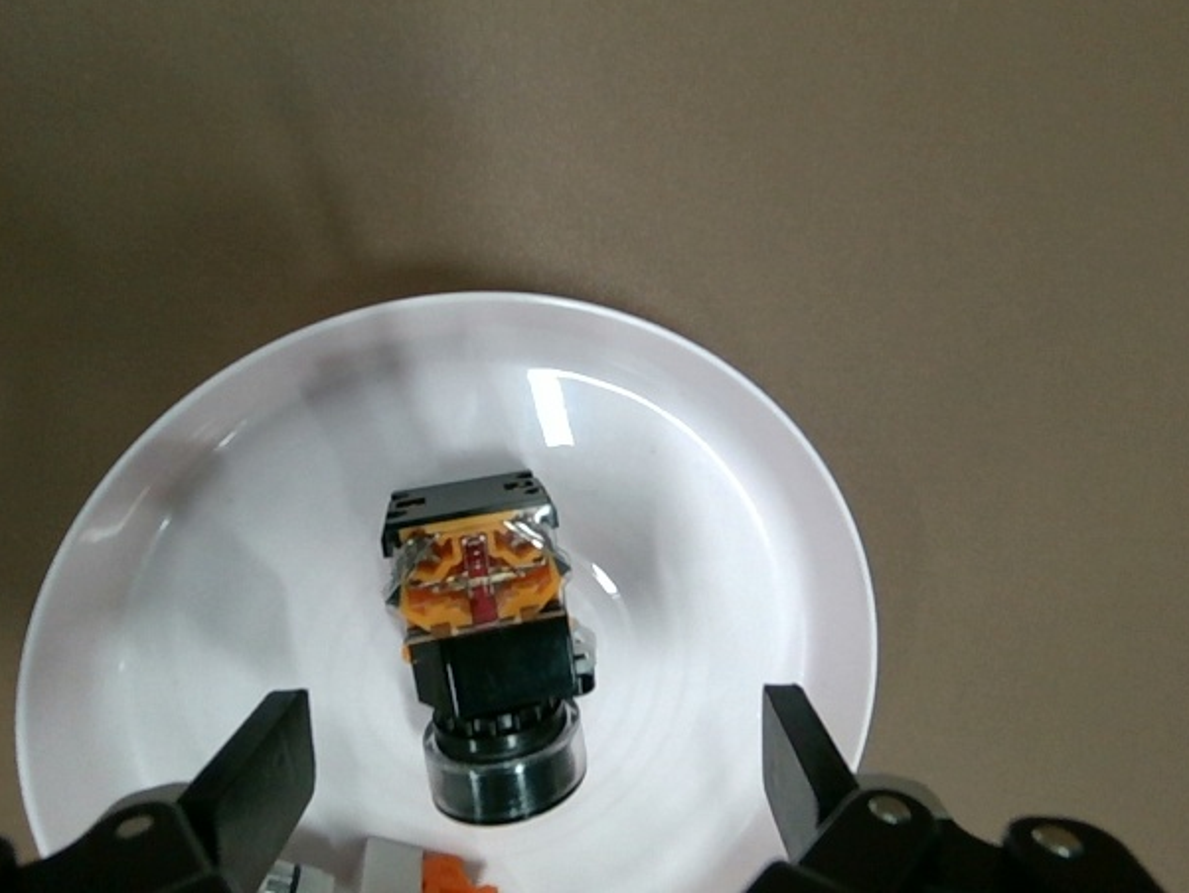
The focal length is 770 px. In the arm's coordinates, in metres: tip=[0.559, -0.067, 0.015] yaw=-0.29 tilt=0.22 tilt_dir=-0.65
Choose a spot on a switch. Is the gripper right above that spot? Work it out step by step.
Switch: at (480, 617)
Spot straight below the gripper: (536, 700)
Gap right in the picture ~ -0.011 m
Gap up in the picture ~ 0.024 m
Picture right, in the arm's axes = (cos(yaw), sin(yaw)) = (cos(-0.29), sin(-0.29)) = (0.958, -0.286)
Picture up, in the arm's axes = (-sin(yaw), cos(yaw)) = (0.286, 0.958)
Move = gap right * picture right + gap up * picture up = -0.011 * (0.958, -0.286) + 0.024 * (0.286, 0.958) = (-0.004, 0.026) m
New position = tip + move = (0.559, -0.067) + (-0.004, 0.026) = (0.555, -0.041) m
Length of the move = sqrt((-0.004)**2 + 0.026**2) = 0.026 m
Lined up (within 0.02 m)? 0.026 >= 0.02, so no
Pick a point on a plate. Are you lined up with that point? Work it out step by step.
Plate: at (741, 498)
Spot straight below the gripper: (536, 700)
Gap right in the picture ~ 0.054 m
Gap up in the picture ~ 0.037 m
Picture right, in the arm's axes = (cos(yaw), sin(yaw)) = (cos(-0.29), sin(-0.29)) = (0.958, -0.286)
Picture up, in the arm's axes = (-sin(yaw), cos(yaw)) = (0.286, 0.958)
Move = gap right * picture right + gap up * picture up = 0.054 * (0.958, -0.286) + 0.037 * (0.286, 0.958) = (0.062, 0.020) m
New position = tip + move = (0.559, -0.067) + (0.062, 0.020) = (0.621, -0.047) m
Length of the move = sqrt(0.062**2 + 0.020**2) = 0.065 m
Lined up (within 0.02 m)? 0.065 >= 0.02, so no
